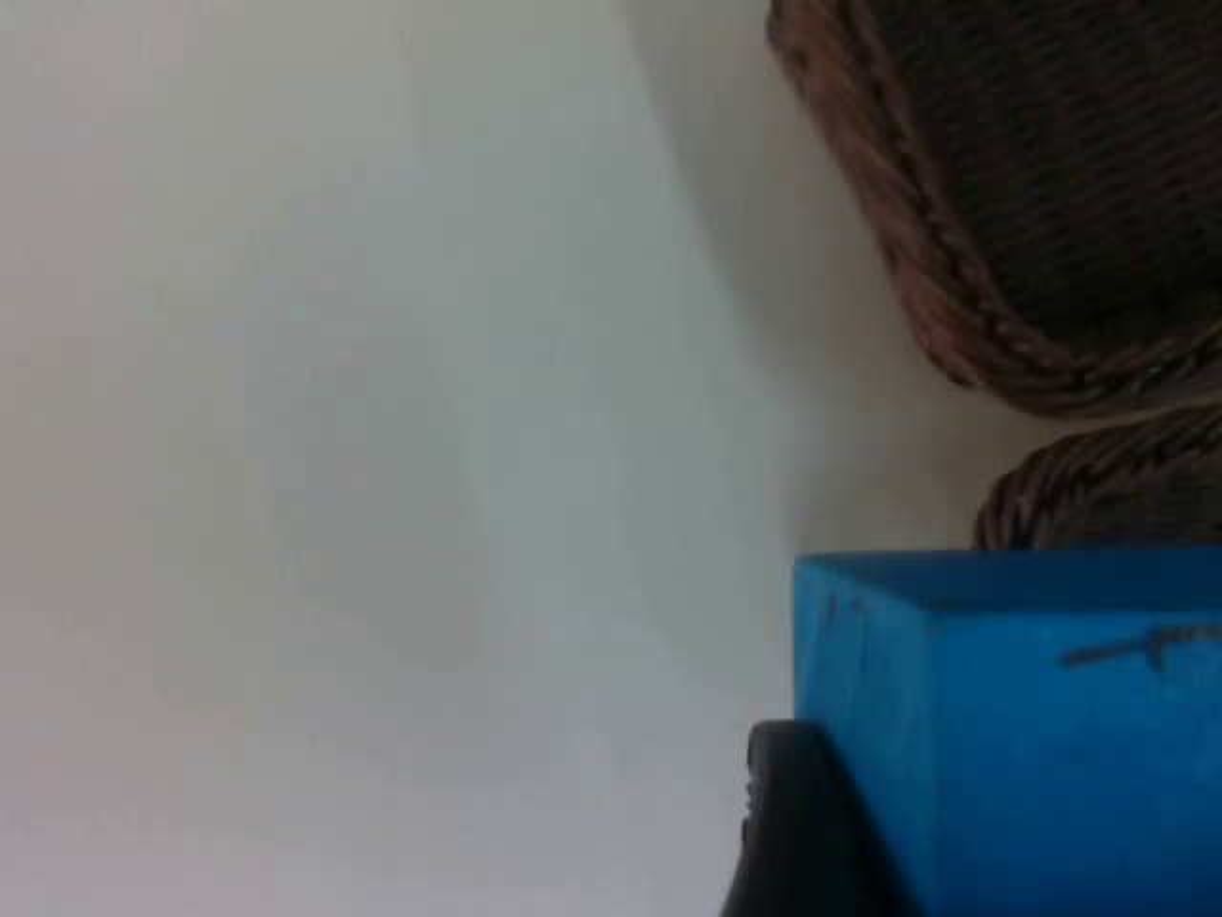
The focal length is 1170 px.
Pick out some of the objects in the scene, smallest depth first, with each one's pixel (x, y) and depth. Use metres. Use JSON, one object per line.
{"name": "brown wicker basket", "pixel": [1158, 482], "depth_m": 0.291}
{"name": "brown wicker basket", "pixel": [1039, 182], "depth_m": 0.348}

